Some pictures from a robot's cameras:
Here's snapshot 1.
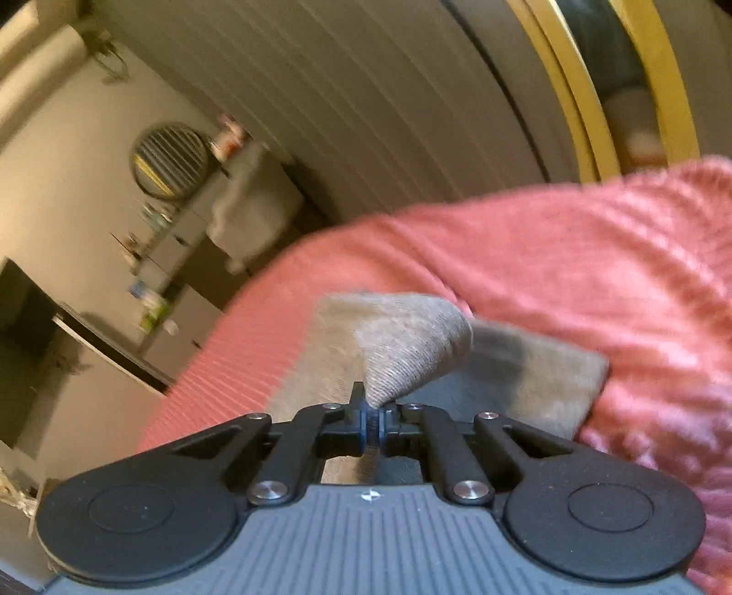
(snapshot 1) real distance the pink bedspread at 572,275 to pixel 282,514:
261 millimeters
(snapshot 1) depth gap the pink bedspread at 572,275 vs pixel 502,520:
186 millimeters
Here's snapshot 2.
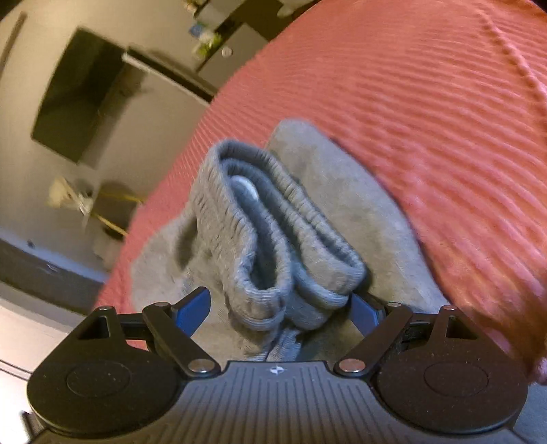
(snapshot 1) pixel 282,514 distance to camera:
51 millimeters
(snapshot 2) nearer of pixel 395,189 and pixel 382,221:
Pixel 382,221
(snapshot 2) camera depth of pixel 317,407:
44 millimeters
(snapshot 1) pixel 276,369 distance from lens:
456 millimeters
